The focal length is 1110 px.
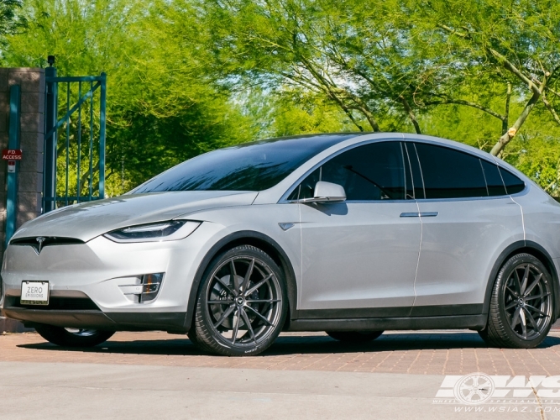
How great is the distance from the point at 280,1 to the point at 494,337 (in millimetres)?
19086

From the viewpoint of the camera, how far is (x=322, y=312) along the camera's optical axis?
27.4ft

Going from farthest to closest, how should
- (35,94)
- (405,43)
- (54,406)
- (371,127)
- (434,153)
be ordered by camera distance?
(371,127), (405,43), (35,94), (434,153), (54,406)

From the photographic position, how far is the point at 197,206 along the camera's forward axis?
7.84 m

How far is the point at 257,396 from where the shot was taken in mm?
5709

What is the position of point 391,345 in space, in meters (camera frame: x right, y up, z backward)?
(1.00, -1.21, -9.90)

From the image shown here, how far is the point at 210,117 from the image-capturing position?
1528 inches

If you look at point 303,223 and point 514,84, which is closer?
point 303,223

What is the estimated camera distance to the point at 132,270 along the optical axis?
7575 mm

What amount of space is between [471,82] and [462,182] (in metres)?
16.9

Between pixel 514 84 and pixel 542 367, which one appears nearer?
pixel 542 367

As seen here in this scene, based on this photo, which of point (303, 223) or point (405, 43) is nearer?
point (303, 223)

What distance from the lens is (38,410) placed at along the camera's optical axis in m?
5.25

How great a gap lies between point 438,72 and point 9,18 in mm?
10617

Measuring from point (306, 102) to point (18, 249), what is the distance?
21241 millimetres

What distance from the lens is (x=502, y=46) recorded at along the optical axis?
965 inches

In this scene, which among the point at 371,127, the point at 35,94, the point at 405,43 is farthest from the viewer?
the point at 371,127

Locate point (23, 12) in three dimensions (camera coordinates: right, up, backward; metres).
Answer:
(-8.37, 6.47, -36.38)

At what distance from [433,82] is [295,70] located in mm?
3873

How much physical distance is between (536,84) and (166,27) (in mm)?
9725

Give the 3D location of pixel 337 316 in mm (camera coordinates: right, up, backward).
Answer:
(441, -809, -8441)

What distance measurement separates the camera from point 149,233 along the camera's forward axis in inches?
301

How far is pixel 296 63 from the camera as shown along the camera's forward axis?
27.6 meters
